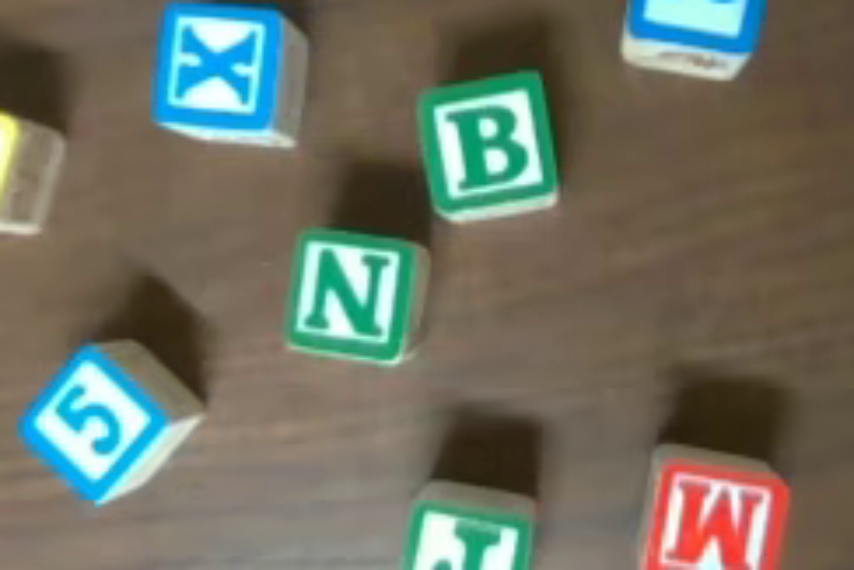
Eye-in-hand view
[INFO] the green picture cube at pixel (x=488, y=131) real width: 3 cm
